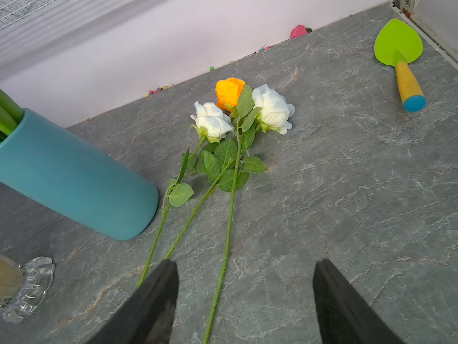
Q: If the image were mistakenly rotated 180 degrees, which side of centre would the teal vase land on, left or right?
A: right
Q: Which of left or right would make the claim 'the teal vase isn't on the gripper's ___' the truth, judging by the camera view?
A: right
